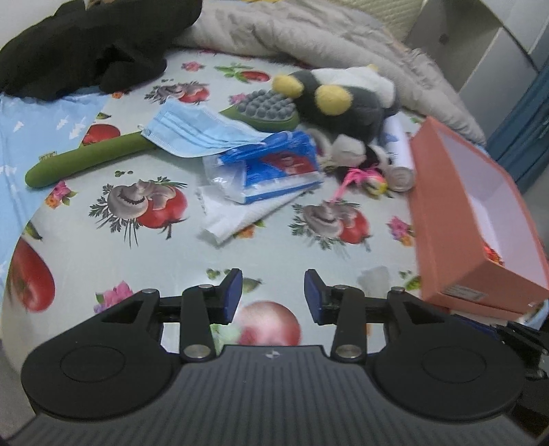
Looking at this photo, what's the depth of point [339, 147]? Answer in a sentence.
=> From where the picture was taken, point [339, 147] is about 37.5 cm away.
Looking at this photo, what's the depth of point [232, 170]? Answer in a sentence.
=> From where the picture was taken, point [232, 170] is about 30.1 cm away.
Looking at this photo, what's the depth of point [73, 271]? Answer in a sentence.
=> From where the picture was taken, point [73, 271] is about 20.3 cm away.
Looking at this photo, what's the depth of point [440, 43]? Answer in a sentence.
=> From where the picture was taken, point [440, 43] is about 146.1 cm away.
Looking at this photo, what's the depth of point [190, 153]? Answer in a sentence.
=> From where the picture was taken, point [190, 153] is about 32.2 cm away.
Looking at this photo, what's the depth of point [272, 285]? Answer in a sentence.
=> From where the picture was taken, point [272, 285] is about 26.7 cm away.
What is the Euclidean distance between point [232, 170] and point [272, 285]? Answer in a sentence.
=> Taking depth into account, point [232, 170] and point [272, 285] are 14.0 cm apart.
In this photo, does point [332, 122] lie less than 80 cm from the point the shot was taken from?
=> Yes.
